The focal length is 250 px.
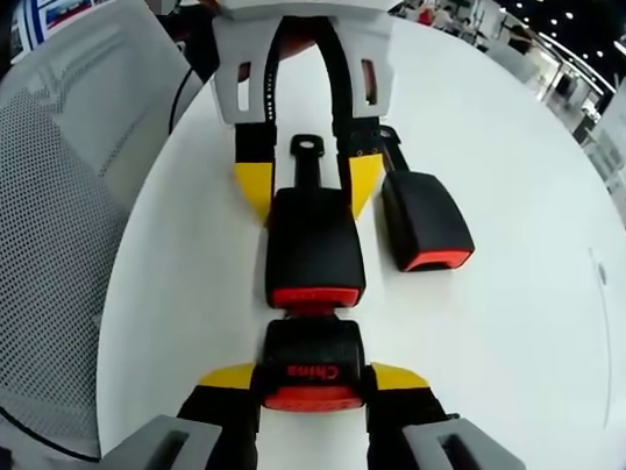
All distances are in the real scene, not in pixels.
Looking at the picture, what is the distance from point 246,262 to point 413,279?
0.370 ft

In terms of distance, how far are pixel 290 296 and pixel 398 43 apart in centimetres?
70.6

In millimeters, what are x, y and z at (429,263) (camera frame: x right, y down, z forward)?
(77, 18, 150)

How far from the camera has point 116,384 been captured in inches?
3.98

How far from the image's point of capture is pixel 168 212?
17.0 centimetres

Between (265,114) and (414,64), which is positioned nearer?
(265,114)

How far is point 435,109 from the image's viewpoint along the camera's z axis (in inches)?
11.24

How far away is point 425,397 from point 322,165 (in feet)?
0.591

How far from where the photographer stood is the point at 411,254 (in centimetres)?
14.3

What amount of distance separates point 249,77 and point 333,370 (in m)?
0.150

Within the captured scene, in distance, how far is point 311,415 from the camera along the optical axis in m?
0.111

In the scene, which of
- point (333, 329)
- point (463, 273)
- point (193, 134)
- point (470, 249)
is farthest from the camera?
point (193, 134)

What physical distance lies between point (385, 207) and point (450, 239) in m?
0.055

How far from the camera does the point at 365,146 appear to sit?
14.1cm

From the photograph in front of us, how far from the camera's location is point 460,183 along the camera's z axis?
0.211 metres

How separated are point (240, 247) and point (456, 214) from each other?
151 millimetres

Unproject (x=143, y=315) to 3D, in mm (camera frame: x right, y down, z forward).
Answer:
(-112, 52, 129)

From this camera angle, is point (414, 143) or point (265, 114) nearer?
point (265, 114)

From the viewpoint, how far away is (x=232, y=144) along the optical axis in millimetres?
211

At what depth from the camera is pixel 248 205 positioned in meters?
0.177

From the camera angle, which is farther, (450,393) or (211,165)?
(211,165)

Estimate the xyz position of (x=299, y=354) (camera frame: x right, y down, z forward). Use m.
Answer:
(-0.006, 0.054, 0.102)

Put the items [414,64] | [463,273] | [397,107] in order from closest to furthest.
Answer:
[463,273], [397,107], [414,64]
